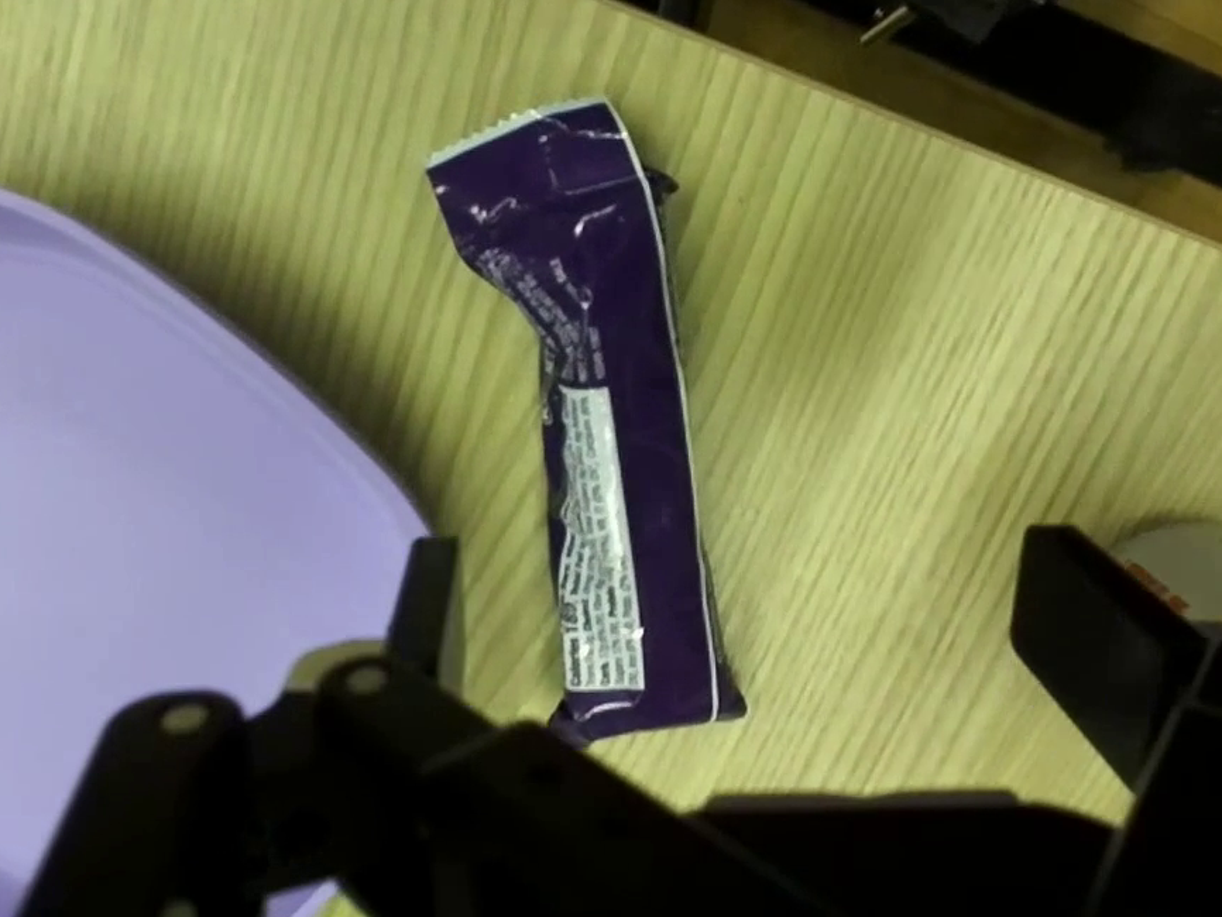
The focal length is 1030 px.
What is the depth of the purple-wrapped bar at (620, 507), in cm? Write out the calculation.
Actual size ~ 13.8 cm
Edge pixels: (531, 112), (670, 726)
Size in the image = sqrt((670 - 531)**2 + (726 - 112)**2) = 630 px
Depth = focal length * actual size / size in the image = 1030 * 13.8 / 630 = 22.6 cm
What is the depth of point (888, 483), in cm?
23.9
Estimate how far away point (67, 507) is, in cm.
24.9
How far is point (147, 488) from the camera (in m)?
0.246
